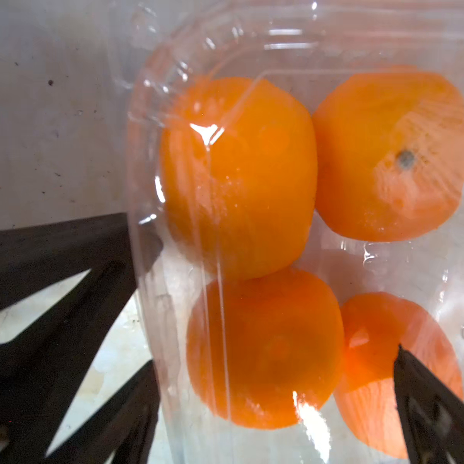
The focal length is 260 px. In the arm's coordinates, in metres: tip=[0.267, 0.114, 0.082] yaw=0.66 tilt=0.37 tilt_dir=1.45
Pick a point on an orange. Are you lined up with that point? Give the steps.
Orange: pixel (390, 132)
Spot straight below the gripper: (240, 286)
Offset right in the picture ~ 0.041 m
Offset up in the picture ~ 0.081 m
Picture right, in the arm's axes = (cos(yaw), sin(yaw)) = (cos(0.66), sin(0.66)) = (0.790, 0.613)
Picture up, in the arm's axes = (-sin(yaw), cos(yaw)) = (-0.613, 0.790)
Move = offset right * picture right + offset up * picture up = 0.041 * (0.790, 0.613) + 0.081 * (-0.613, 0.790) = (-0.017, 0.089) m
Target = tip + move = (0.267, 0.114) + (-0.017, 0.089) = (0.250, 0.203) m
Length of the move = sqrt((-0.017)**2 + 0.089**2) = 0.091 m
Lined up (within 0.02 m)? 0.091 >= 0.02, so no
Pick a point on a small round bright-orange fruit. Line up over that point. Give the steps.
Small round bright-orange fruit: pixel (256, 121)
Spot straight below the gripper: (240, 286)
Offset right in the picture ~ -0.003 m
Offset up in the picture ~ 0.084 m
Picture right, in the arm's axes = (cos(yaw), sin(yaw)) = (cos(0.66), sin(0.66)) = (0.790, 0.613)
Picture up, in the arm's axes = (-sin(yaw), cos(yaw)) = (-0.613, 0.790)
Move = offset right * picture right + offset up * picture up = -0.003 * (0.790, 0.613) + 0.084 * (-0.613, 0.790) = (-0.054, 0.065) m
Target = tip + move = (0.267, 0.114) + (-0.054, 0.065) = (0.213, 0.179) m
Length of the move = sqrt((-0.054)**2 + 0.065**2) = 0.085 m
Lined up already (within 0.02 m)? 0.085 >= 0.02, so no
